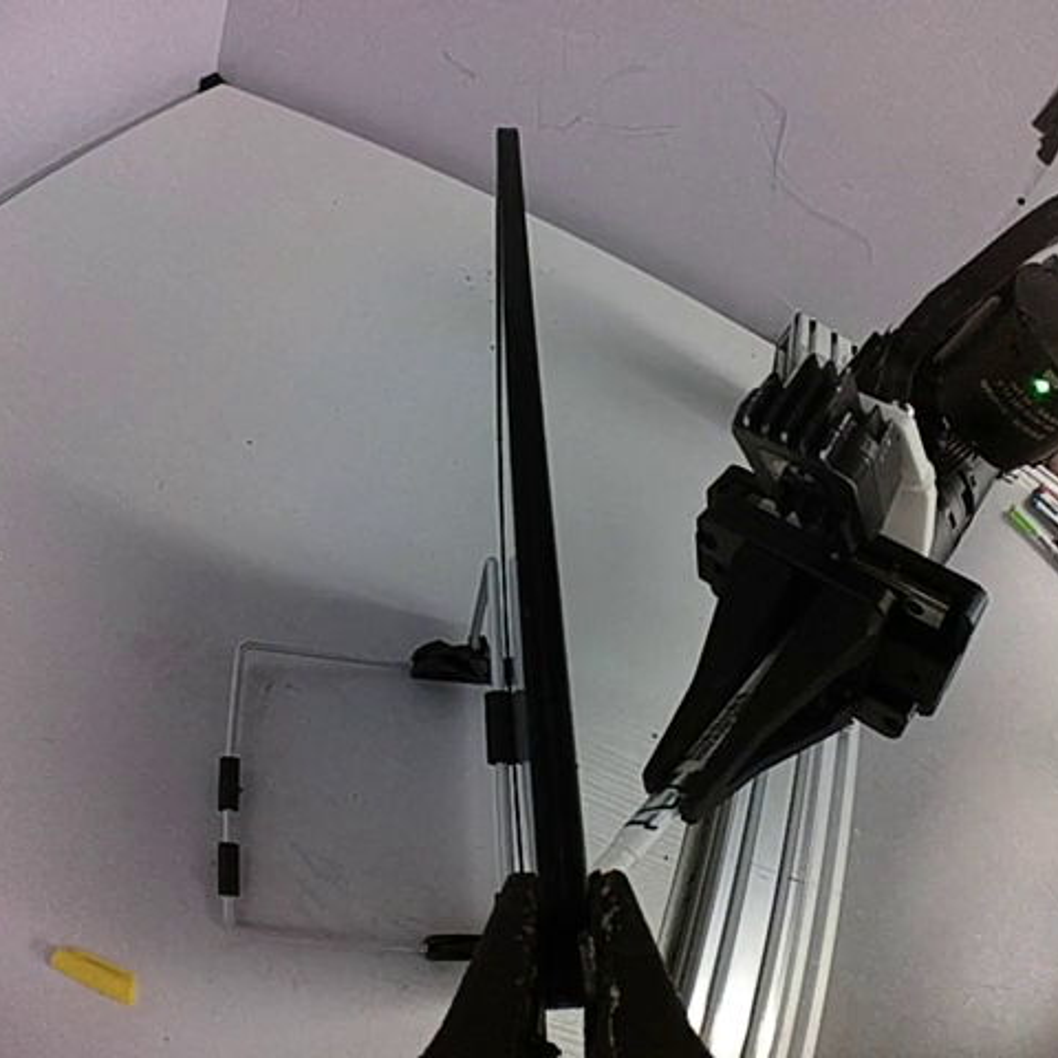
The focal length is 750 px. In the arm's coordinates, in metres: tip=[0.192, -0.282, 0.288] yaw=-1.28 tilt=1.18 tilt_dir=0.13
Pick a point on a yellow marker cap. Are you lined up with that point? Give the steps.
Yellow marker cap: pixel (91, 973)
Where the gripper would land if lowered straight down: (358, 991)
Offset right in the image ≈ -0.126 m
Offset up in the image ≈ -0.018 m (measured parallel to the ground, though from here the point appears above the landing spot)
Image right, in the arm's axes = (cos(yaw), sin(yaw)) = (cos(-1.28), sin(-1.28)) = (0.287, -0.958)
Image up, in the arm's axes = (-sin(yaw), cos(yaw)) = (0.958, 0.287)
Move = offset right × image right + offset up × image up = -0.126 × (0.287, -0.958) + (-0.018) × (0.958, 0.287) = (-0.053, 0.116) m
Goal = tip + move = (0.192, -0.282) + (-0.053, 0.116) = (0.139, -0.166) m
Distance to move = √((-0.053)² + 0.116²) = 0.128 m
Lined up (within 0.02 m)? 0.128 ≥ 0.02, so no
